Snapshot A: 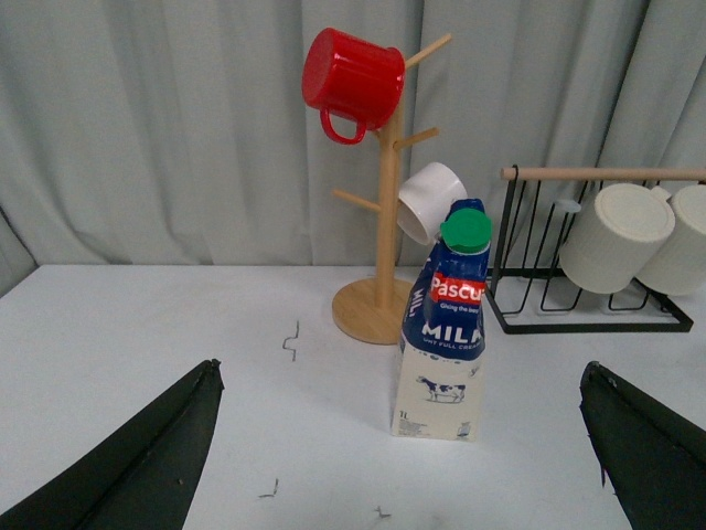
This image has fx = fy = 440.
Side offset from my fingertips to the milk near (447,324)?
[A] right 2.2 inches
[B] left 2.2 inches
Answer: A
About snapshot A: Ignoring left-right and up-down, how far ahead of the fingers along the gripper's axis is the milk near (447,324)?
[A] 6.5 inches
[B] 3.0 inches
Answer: A
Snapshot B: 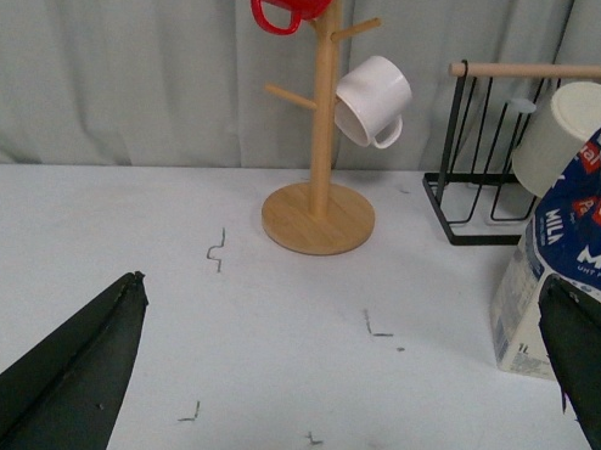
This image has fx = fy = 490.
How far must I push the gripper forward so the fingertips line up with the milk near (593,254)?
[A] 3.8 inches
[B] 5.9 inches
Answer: B
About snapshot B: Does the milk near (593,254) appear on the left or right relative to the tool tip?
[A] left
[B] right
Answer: B
